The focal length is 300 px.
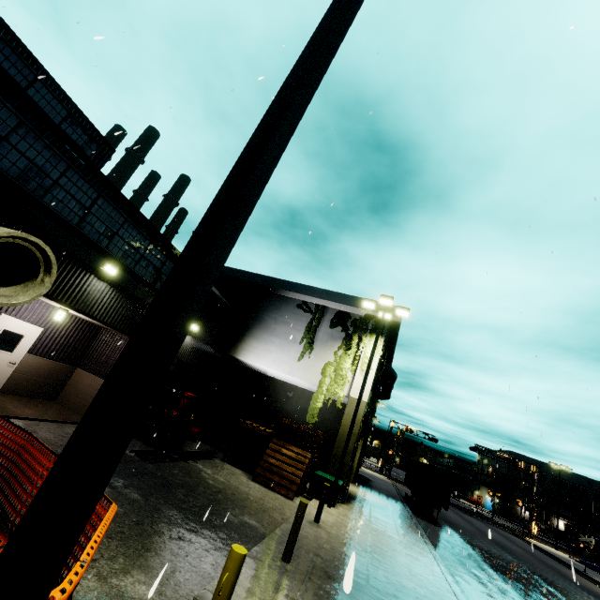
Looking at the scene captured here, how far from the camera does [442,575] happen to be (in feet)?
32.6

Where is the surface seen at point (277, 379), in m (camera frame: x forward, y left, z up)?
(22.33, 1.64, -5.90)

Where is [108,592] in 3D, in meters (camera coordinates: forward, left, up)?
(4.06, 2.60, -3.97)

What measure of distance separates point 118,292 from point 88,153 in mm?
6110

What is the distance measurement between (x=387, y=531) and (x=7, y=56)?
22.3m

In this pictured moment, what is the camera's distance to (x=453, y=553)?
587 inches

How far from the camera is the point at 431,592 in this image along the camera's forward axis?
8.16m

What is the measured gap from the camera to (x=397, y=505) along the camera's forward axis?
69.4 feet

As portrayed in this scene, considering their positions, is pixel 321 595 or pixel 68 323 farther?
pixel 68 323

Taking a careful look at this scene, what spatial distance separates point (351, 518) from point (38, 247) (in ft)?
46.1

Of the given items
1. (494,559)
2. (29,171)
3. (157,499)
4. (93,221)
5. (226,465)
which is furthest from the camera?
(494,559)

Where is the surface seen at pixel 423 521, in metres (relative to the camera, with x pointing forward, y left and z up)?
(20.72, -8.51, -15.31)

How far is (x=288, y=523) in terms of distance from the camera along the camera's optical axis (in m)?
8.98

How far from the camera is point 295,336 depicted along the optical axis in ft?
63.1

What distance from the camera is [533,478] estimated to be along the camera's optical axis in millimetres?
39906

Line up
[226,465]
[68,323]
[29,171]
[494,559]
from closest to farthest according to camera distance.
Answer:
[29,171]
[68,323]
[226,465]
[494,559]

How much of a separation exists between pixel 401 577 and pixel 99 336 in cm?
1423

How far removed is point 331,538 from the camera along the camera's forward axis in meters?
9.18

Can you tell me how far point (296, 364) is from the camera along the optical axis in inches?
724

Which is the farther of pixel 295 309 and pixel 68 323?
pixel 295 309

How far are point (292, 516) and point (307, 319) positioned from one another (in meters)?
11.1

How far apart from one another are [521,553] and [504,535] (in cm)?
1080
